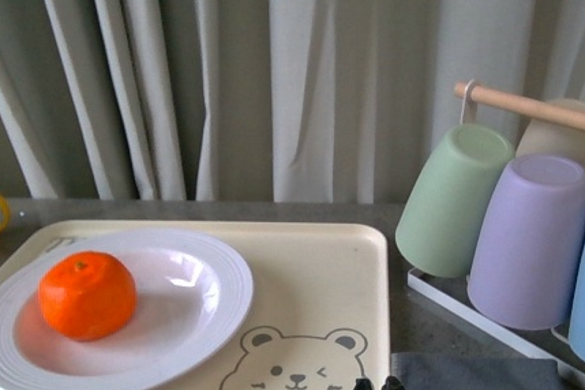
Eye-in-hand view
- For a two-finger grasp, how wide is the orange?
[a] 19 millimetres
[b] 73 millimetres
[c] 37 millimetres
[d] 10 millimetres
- b
